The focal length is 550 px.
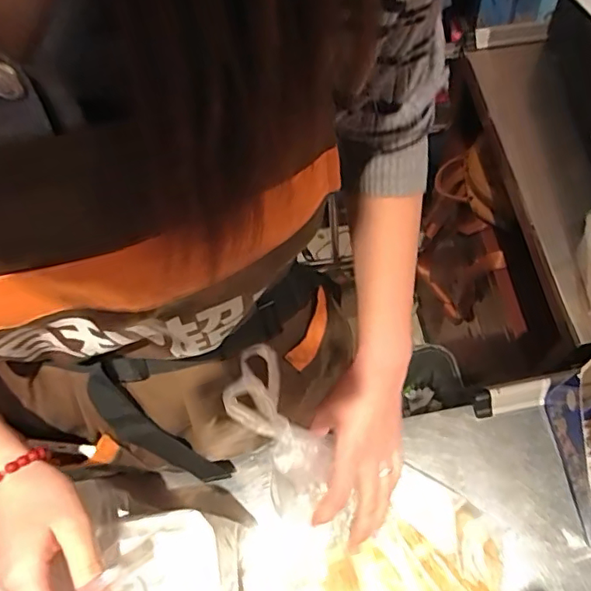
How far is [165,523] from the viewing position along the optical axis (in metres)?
0.458

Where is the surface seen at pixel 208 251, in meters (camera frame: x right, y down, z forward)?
(-0.037, -0.019, 0.253)

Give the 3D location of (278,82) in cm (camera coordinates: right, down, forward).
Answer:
(-0.5, -7.6, 20.6)

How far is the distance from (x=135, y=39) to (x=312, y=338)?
13.01 inches

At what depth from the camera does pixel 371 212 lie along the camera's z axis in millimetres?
476

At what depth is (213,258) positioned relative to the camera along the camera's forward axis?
0.257m

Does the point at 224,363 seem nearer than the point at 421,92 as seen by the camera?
No

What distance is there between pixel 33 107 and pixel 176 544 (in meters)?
0.348

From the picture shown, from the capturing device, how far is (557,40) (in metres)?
0.880

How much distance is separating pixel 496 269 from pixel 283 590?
64.7 centimetres

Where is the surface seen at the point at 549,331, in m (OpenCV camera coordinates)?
(0.359, 0.052, 0.734)

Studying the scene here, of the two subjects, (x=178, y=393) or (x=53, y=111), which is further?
(x=178, y=393)

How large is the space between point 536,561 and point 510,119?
652 mm

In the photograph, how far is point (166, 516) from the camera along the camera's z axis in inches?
18.21

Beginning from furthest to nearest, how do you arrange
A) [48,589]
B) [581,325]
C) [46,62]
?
[581,325] → [48,589] → [46,62]

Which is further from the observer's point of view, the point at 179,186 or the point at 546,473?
the point at 546,473

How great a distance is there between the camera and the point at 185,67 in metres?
0.198

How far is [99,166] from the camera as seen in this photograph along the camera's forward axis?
0.781 ft

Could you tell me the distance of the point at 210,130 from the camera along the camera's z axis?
211 millimetres

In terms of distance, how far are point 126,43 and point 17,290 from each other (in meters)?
0.124

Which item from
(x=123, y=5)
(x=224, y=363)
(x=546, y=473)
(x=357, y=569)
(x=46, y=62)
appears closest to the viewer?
(x=123, y=5)

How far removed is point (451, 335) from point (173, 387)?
0.904 m

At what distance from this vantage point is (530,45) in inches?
36.64
